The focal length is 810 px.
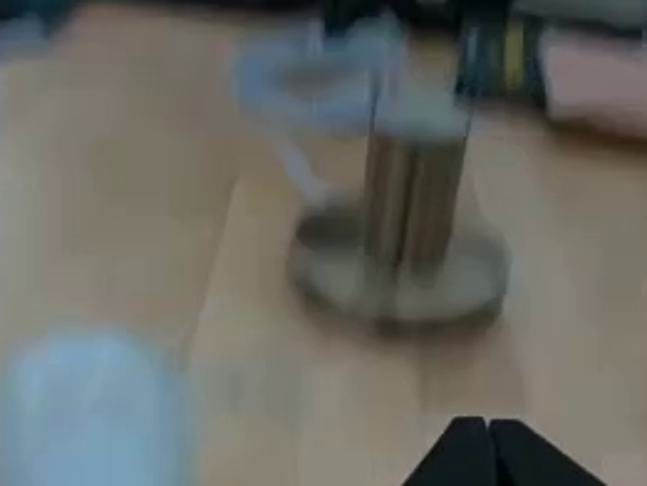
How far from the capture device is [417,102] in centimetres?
31.7

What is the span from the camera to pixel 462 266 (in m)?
0.333

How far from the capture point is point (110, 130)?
458mm

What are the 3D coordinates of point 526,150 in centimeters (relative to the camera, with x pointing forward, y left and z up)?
(48.3, -12.4, 5.6)

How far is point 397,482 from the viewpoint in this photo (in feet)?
0.821

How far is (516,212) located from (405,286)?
0.387ft

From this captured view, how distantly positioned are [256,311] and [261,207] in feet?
0.281

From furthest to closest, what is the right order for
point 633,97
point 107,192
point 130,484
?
point 633,97, point 107,192, point 130,484

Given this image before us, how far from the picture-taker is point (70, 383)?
0.207 meters

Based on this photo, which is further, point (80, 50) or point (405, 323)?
point (80, 50)

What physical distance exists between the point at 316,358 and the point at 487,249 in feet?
0.308

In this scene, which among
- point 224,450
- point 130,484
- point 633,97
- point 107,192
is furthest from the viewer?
point 633,97

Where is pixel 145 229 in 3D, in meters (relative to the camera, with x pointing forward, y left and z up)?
(0.371, 0.078, 0.005)

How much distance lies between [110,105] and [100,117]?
2.1cm

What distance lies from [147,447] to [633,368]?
0.197 meters

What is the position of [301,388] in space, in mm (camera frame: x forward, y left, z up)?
(286, 7, -52)

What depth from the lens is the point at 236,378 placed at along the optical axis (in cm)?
28.9

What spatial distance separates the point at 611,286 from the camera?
14.12 inches

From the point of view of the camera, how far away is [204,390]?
11.08 inches

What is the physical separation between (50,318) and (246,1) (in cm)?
42.7

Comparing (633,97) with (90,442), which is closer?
(90,442)

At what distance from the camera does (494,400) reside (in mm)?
286

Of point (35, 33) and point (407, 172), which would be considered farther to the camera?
point (35, 33)
